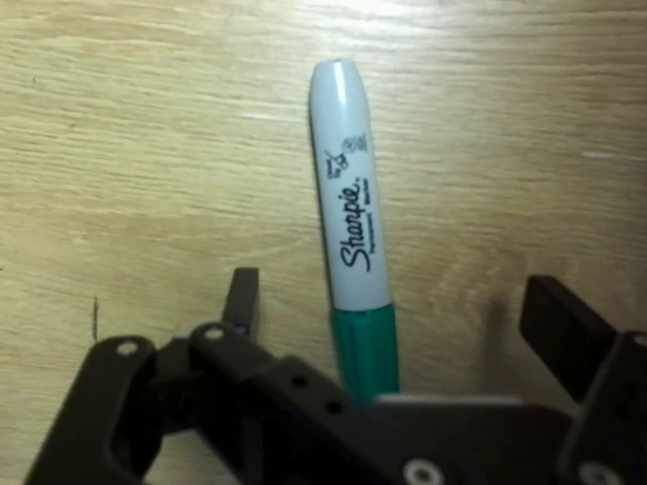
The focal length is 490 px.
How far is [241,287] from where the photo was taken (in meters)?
0.140

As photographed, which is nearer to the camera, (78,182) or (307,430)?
(307,430)

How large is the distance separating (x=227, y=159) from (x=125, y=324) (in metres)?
0.082

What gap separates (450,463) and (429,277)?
12.7 cm

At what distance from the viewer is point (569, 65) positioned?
0.596 feet

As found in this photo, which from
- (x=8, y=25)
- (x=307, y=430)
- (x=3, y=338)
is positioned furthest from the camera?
(x=3, y=338)

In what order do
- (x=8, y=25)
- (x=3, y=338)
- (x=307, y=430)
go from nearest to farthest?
(x=307, y=430)
(x=8, y=25)
(x=3, y=338)

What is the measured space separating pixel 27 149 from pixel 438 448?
0.609 feet

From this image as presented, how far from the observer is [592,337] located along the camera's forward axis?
0.426 feet

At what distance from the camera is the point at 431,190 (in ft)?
0.630

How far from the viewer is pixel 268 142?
0.187 meters

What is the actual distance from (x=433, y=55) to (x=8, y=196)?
0.173m

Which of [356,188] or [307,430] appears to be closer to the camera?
[307,430]

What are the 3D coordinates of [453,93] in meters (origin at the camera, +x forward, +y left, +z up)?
(0.183, -0.047, 0.054)

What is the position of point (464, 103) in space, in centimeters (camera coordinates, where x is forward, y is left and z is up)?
(18.4, -5.1, 5.1)

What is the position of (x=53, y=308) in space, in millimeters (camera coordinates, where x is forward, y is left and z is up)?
(200, 113, -28)

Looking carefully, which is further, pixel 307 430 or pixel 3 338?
pixel 3 338

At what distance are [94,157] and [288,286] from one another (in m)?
0.092

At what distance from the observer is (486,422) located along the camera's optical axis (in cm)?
9.3

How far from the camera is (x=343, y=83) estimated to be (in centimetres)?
17.4

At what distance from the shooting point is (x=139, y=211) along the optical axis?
0.192 meters

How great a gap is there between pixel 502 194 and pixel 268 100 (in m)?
0.095

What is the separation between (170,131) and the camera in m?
0.186
